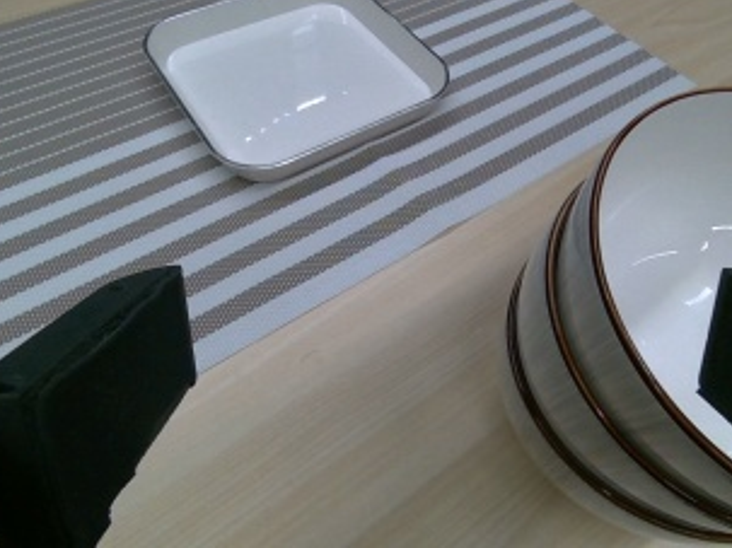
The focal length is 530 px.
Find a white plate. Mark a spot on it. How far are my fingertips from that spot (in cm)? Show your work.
Where the fingertips would meet: at (443, 293), depth: about 11.4 cm
White plate: at (298, 71), depth: about 33.7 cm
Forward = object depth - fingertip depth = 33.7 - 11.4 = 22.3 cm
Right of the fingertips: about -7.4 cm
Down from the fingertips: about -12.8 cm
Distance = sqrt(forward^2 + right^2 + down^2) = sqrt(22.3^2 + (-7.4)^2 + (-12.8)^2) = 26.8 cm
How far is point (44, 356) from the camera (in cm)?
6.1
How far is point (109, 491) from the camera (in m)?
0.07
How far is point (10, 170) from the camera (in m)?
0.28
